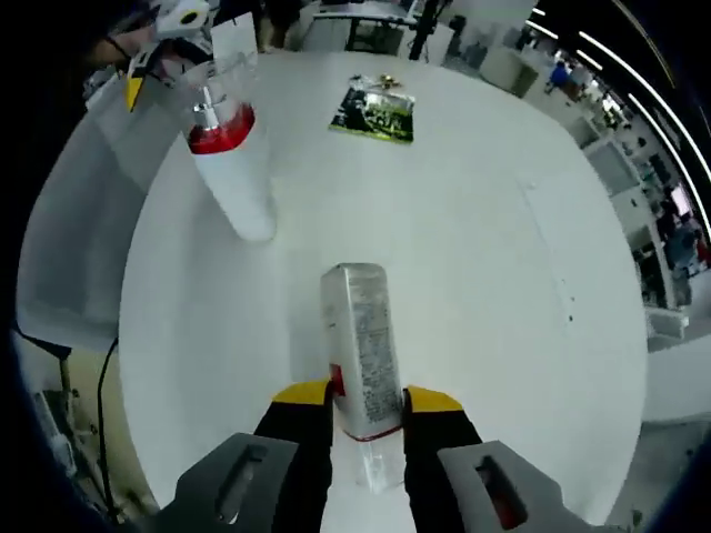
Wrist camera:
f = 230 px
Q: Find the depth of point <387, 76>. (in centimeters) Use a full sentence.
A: Seen from the camera, point <387, 76> lies at a depth of 36.1 cm.
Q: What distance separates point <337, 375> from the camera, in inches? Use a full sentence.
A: Measured from the camera, point <337, 375> is 4.0 in away.
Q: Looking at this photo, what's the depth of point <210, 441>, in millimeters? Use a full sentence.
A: The depth of point <210, 441> is 143 mm.
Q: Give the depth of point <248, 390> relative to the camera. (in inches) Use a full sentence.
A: Measured from the camera, point <248, 390> is 6.7 in away.
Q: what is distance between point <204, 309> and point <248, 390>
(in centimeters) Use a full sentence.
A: The distance separating point <204, 309> and point <248, 390> is roughly 8.6 cm.
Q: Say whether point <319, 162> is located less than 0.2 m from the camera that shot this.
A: no
